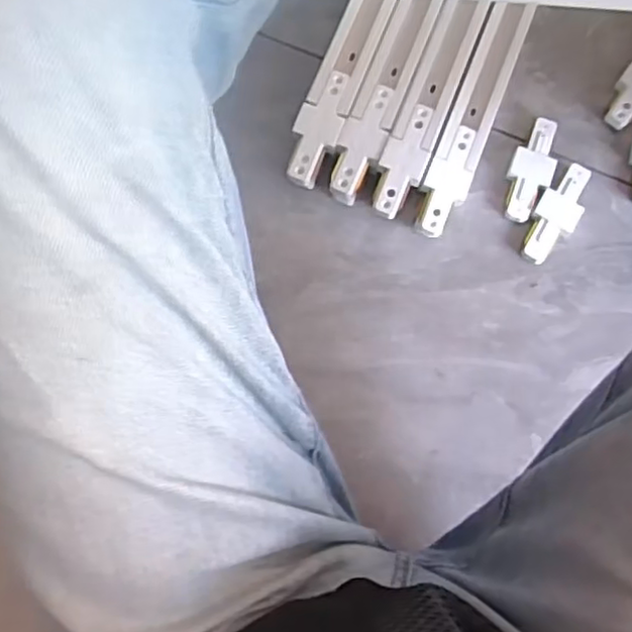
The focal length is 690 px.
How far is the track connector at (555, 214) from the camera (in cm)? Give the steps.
Endpoints: (583, 166), (531, 261)
True span: about 9.0 cm
Span in the image = sqrt((583 - 531)^2 + (261 - 166)^2) = 108 px
Depth = focal length * true span / span in the image = 690 * 9.0 / 108 = 57.5 cm
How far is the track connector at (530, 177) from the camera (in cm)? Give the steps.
Endpoints: (548, 118), (514, 222)
True span: about 9.1 cm
Span in the image = sqrt((548 - 514)^2 + (222 - 118)^2) = 109 px
Depth = focal length * true span / span in the image = 690 * 9.1 / 109 = 57.6 cm
